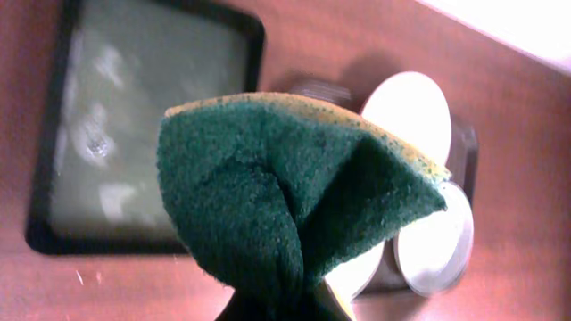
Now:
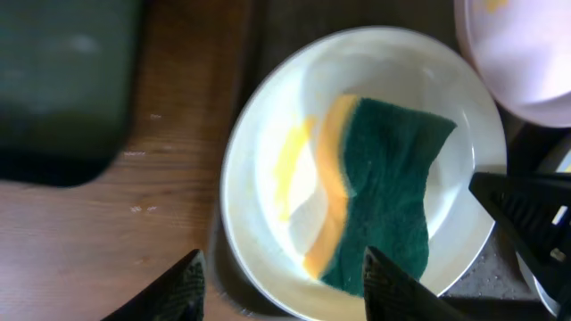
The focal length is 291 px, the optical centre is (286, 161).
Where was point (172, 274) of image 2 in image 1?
on the gripper
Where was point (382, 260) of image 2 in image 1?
on the gripper
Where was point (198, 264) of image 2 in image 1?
on the gripper
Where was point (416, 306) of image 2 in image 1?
on the gripper
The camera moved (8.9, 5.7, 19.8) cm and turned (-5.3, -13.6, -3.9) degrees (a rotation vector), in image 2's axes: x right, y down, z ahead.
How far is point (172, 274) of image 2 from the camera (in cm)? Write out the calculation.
Match in image 1: it moves with the camera, so can't triangulate
Estimated depth ≈ 7.5 cm
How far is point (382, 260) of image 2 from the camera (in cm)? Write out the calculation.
Match in image 1: it moves with the camera, so can't triangulate
Estimated depth ≈ 8.5 cm
